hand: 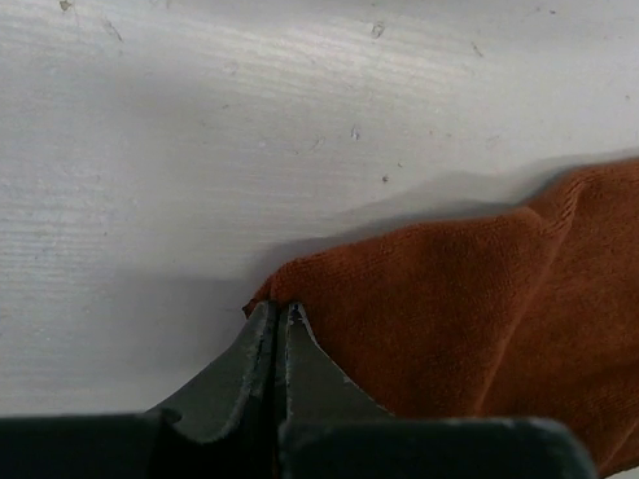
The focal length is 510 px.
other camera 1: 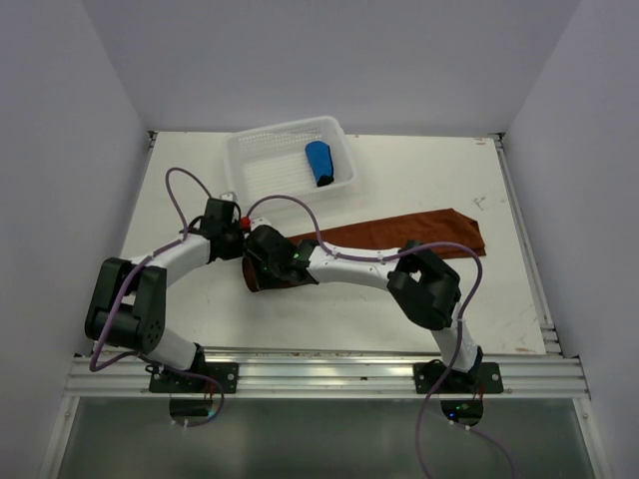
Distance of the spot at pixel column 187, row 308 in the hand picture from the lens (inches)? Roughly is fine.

6 inches

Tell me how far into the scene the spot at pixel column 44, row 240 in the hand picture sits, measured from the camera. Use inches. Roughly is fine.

5 inches

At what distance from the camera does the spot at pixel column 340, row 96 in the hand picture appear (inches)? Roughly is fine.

6 inches

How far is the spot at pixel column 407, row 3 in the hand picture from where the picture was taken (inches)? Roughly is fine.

6 inches

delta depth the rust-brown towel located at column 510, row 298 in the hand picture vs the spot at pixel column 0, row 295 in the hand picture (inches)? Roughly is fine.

1 inch

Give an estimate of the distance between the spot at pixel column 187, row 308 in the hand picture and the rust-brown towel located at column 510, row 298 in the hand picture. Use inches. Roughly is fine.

4 inches

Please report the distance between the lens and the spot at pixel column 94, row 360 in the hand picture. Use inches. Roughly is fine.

6 inches

